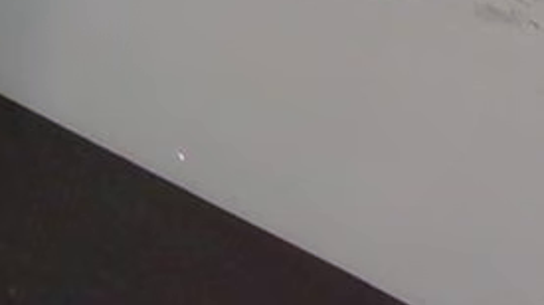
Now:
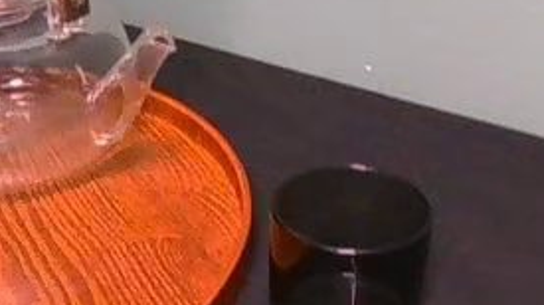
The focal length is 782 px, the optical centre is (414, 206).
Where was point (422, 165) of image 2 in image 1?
[207, 303]
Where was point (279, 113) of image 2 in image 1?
[47, 201]
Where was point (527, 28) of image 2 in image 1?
[368, 156]
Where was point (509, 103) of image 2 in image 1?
[335, 234]
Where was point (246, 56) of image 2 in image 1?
[35, 112]
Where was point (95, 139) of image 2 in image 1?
out of view
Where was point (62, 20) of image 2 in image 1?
out of view
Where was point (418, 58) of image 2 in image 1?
[240, 160]
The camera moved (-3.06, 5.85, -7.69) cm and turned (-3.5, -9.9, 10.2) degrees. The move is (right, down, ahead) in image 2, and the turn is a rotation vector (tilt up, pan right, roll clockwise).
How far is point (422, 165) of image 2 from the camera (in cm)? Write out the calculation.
Match in image 1: (207, 303)
Lens distortion: small
With the camera's turn undone = (207, 303) rotated by (3.5, 9.9, -10.2) degrees = (362, 275)
Disparity in y = 275 − 165 = 110 px
Pixels from centre = 275 − 206 = 69 px
Depth = (focal length × move down − pixels from centre × move ahead) ÷ disparity = (782 × 5.85 − 69 × (-7.69)) ÷ 110 = (4574.7 − (-530.61)) ÷ 110 = 5105.31 ÷ 110 = 46.4 cm
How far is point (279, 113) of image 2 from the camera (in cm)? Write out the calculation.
Match in image 1: (47, 201)
Lens distortion: small
With the camera's turn undone = (47, 201) rotated by (3.5, 9.9, -10.2) degrees = (201, 205)
Disparity in y = 205 − 113 = 92 px
Pixels from centre = 205 − 206 = -1 px
Depth = (focal length × move down − pixels from centre × move ahead) ÷ disparity = (782 × 5.85 − (-1) × (-7.69)) ÷ 92 = (4574.7 − 7.69) ÷ 92 = 4567.01 ÷ 92 = 49.6 cm
